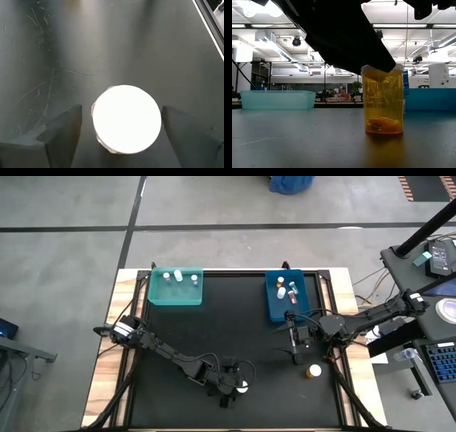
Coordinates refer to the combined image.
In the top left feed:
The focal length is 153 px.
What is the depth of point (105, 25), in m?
0.217
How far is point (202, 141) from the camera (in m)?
0.067
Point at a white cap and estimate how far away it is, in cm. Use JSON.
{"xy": [126, 118], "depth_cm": 10.0}
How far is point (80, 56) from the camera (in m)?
0.193
